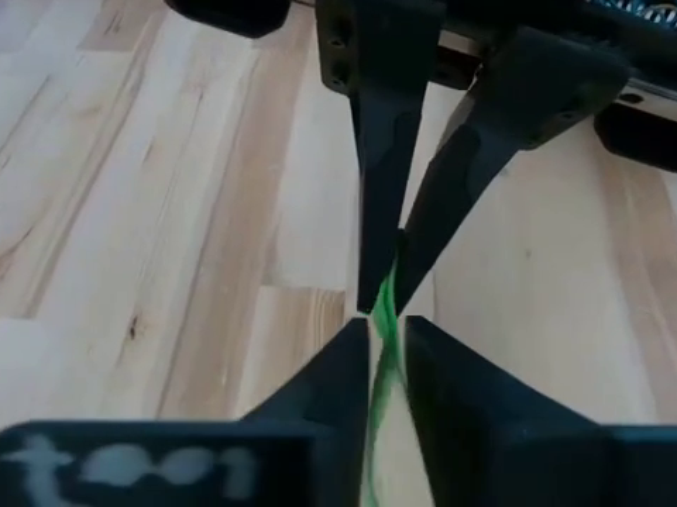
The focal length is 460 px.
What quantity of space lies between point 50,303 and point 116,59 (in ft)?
0.654

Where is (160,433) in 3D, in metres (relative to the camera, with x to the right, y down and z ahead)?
(-0.014, 0.014, 0.036)

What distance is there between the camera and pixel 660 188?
0.256 m

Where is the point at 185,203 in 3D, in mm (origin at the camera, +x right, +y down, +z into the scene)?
(-88, -29, 265)

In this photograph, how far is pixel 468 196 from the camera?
0.113m

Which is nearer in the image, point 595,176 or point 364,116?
point 364,116

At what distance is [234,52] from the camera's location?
337 mm

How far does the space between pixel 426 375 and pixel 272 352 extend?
14.0cm

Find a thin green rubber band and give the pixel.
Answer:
(384, 338)

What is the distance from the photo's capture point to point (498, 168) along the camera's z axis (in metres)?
0.112

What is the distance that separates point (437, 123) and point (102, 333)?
22.7cm

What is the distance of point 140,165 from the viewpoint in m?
0.282

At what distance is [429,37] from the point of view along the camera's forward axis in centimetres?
10.2

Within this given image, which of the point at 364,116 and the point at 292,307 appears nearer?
the point at 364,116

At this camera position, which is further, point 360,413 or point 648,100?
point 648,100

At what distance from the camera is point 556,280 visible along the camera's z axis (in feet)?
0.748

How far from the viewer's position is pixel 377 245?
4.55 inches

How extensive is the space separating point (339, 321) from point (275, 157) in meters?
0.116
